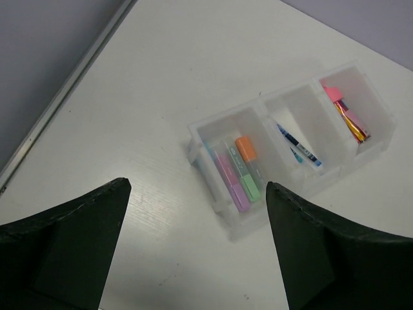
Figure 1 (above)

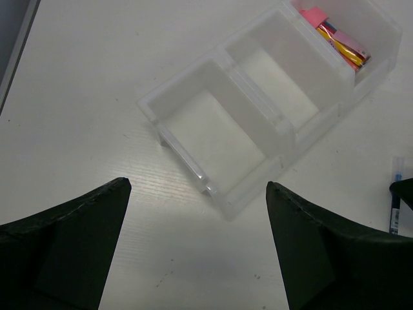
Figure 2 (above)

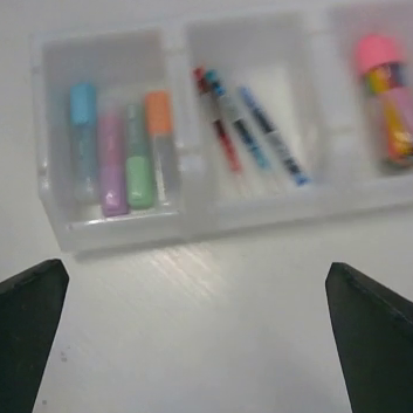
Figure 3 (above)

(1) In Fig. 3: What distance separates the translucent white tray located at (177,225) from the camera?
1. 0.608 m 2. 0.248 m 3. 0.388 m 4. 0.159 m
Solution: 3
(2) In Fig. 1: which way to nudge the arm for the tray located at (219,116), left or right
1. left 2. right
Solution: 2
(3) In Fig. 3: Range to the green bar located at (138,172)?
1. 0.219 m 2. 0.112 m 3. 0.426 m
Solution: 3
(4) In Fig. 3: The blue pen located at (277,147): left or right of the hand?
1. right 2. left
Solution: 1
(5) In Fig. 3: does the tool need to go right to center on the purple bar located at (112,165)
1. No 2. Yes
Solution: 1
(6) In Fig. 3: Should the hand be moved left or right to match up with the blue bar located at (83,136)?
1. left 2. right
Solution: 1
